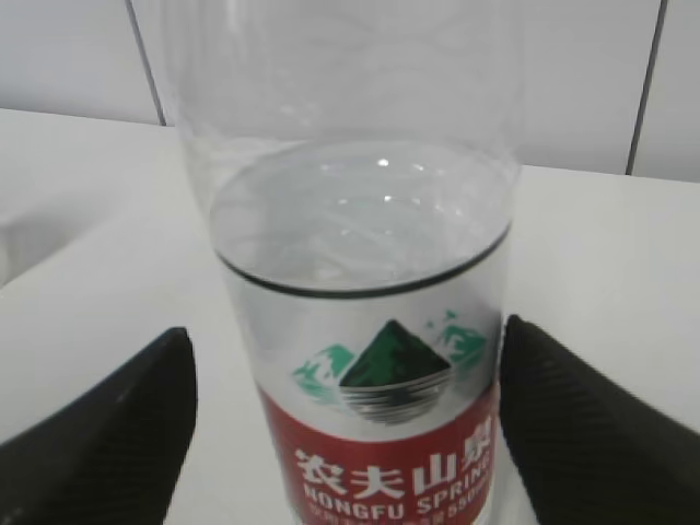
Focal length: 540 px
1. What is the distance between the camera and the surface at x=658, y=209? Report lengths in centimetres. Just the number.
32.8
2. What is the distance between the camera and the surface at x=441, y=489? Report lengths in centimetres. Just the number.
12.6
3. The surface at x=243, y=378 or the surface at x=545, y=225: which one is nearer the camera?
surface at x=243, y=378
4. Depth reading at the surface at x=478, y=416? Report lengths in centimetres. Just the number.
12.1
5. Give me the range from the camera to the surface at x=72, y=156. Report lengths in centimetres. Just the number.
49.0
